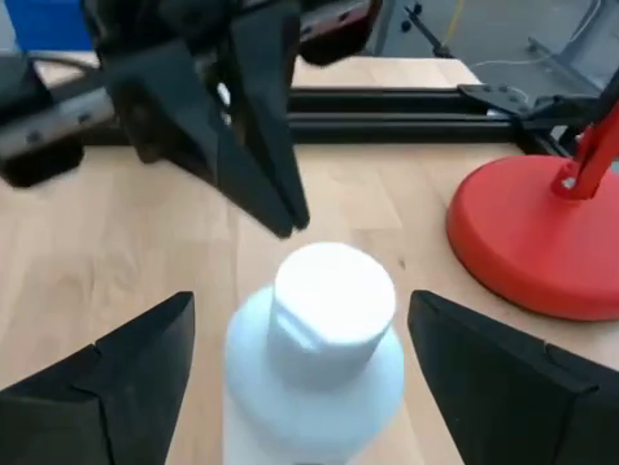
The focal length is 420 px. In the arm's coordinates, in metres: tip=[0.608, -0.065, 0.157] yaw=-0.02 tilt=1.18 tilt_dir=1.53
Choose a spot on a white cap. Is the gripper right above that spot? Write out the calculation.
White cap: pixel (332, 301)
Where the gripper would land: (300, 306)
Offset right in the picture ≈ 0.004 m
Offset up in the picture ≈ -0.012 m
Picture right, in the arm's axes = (cos(yaw), sin(yaw)) = (cos(-0.02), sin(-0.02)) = (1.000, -0.020)
Picture up, in the arm's axes = (-sin(yaw), cos(yaw)) = (0.020, 1.000)
Move = offset right × picture right + offset up × picture up = 0.004 × (1.000, -0.020) + (-0.012) × (0.020, 1.000) = (0.004, -0.012) m
Goal = tip + move = (0.608, -0.065) + (0.004, -0.012) = (0.612, -0.077) m
Distance to move = √(0.004² + (-0.012)²) = 0.013 m
Lined up (within 0.02 m)? 0.013 < 0.02, so yes
